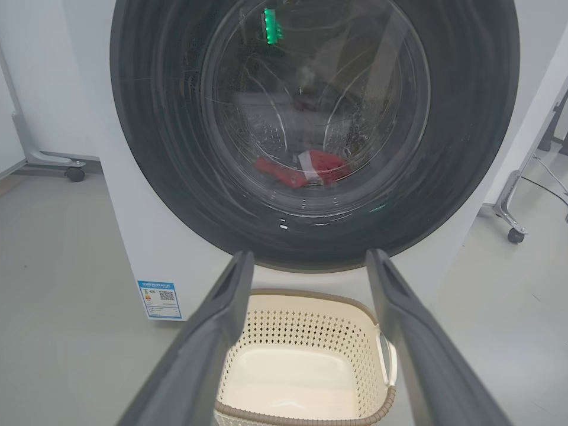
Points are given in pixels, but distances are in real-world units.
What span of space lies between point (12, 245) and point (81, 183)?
331mm

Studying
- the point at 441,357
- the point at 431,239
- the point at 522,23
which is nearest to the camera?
the point at 441,357

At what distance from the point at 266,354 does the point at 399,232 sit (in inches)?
13.17

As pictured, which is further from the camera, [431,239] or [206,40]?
[431,239]

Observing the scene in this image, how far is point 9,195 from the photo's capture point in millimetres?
925

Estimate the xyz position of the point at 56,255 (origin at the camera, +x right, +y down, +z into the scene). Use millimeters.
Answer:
(-550, 103, 728)

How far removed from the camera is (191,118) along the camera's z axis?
0.370 m

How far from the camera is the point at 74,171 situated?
38.96 inches

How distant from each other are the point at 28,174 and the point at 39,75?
37.5 centimetres

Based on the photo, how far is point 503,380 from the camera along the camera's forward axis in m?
0.530

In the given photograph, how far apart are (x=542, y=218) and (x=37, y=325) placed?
166.9 cm

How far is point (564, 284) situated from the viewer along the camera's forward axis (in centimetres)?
79.3

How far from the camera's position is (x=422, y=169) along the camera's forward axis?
36.5 cm

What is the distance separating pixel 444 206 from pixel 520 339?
1.665 feet

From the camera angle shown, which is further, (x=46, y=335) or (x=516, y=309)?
(x=516, y=309)

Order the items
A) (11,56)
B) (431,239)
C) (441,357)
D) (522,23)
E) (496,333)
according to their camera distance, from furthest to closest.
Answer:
(11,56) > (496,333) > (431,239) > (522,23) > (441,357)

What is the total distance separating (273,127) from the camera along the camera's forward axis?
44.6cm

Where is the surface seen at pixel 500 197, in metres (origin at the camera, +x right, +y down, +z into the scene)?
(0.813, -0.057, 1.027)

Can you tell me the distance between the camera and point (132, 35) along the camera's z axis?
284mm

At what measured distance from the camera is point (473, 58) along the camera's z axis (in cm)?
28.2

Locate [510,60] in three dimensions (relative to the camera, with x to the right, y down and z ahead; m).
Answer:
(0.231, -0.156, 0.271)

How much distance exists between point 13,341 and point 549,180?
2.282 metres

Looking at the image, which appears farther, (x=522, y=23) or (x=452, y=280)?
(x=452, y=280)
